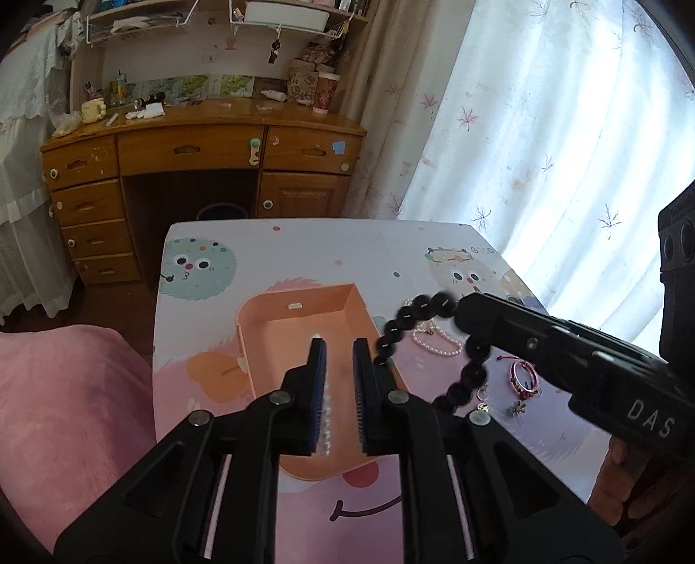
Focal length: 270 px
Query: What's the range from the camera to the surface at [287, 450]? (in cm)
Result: 6.2
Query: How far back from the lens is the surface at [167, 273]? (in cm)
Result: 29.4
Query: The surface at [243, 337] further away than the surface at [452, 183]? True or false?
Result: False.
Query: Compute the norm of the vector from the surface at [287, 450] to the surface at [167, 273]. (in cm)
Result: 31.7
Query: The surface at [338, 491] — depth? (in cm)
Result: 17.3
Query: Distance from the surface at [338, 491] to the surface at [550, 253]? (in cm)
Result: 55.8
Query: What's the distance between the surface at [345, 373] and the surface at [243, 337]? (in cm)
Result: 10.9
